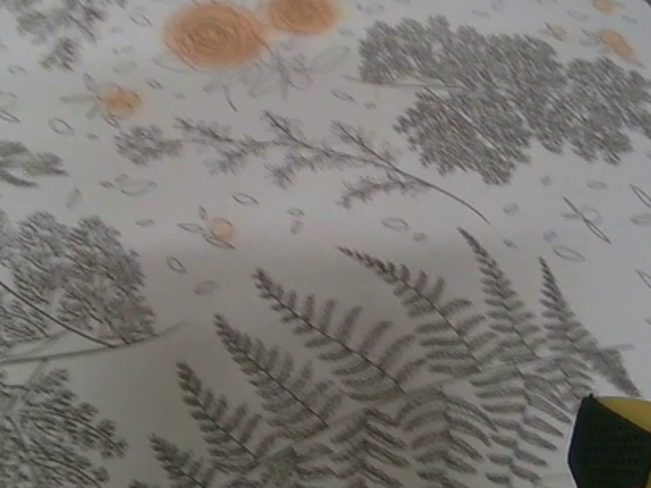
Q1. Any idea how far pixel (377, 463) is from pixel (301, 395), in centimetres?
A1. About 2.7 centimetres.

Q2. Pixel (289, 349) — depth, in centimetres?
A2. About 18.4 centimetres.

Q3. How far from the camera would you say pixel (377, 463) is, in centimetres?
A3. About 17.3 centimetres.

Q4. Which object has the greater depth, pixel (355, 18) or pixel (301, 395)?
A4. Pixel (355, 18).

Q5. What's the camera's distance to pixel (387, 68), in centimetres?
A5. About 25.2 centimetres.

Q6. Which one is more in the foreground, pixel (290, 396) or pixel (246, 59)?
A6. Pixel (290, 396).

